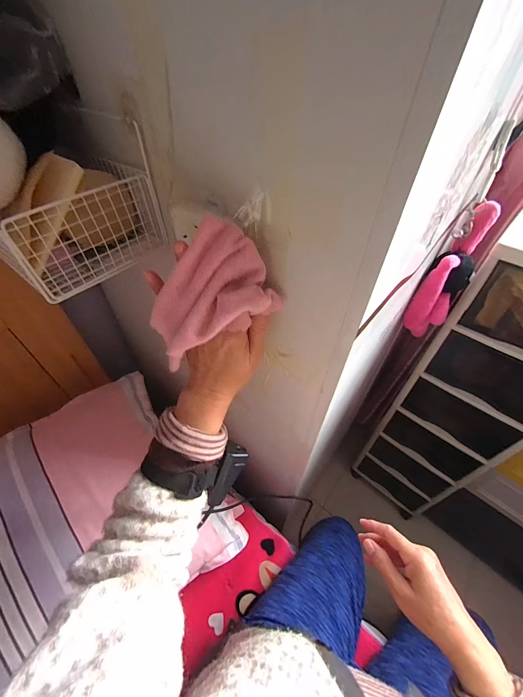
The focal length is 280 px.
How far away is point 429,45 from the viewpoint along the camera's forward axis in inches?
4.99

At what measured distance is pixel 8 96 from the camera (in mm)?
259

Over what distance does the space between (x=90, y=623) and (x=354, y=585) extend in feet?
1.710

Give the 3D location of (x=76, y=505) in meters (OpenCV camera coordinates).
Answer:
(-0.303, 0.257, 0.456)

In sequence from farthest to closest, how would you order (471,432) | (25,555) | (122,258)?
(471,432) → (25,555) → (122,258)

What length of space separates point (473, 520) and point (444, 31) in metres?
1.283

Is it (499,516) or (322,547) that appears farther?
(499,516)

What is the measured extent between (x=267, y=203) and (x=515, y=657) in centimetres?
172.6

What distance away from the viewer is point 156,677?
0.594 ft

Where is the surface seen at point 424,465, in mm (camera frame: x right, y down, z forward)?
(521, 373, 892)

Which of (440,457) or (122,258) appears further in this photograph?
(440,457)

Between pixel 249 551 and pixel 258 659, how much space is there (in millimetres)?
362

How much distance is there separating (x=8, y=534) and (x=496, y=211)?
88.5 centimetres

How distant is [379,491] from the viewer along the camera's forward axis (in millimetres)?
1179

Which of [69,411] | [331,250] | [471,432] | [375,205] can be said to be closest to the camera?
[375,205]

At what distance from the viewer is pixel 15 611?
0.376 meters

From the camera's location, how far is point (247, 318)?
0.259 m

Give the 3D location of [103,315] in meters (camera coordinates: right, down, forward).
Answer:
(-0.394, -0.081, 0.695)

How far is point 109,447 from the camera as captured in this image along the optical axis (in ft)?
1.755

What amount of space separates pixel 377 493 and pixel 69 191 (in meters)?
1.394

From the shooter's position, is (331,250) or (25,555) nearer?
(331,250)

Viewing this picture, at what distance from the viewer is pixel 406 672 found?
0.460 meters

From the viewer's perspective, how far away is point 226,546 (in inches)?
20.50
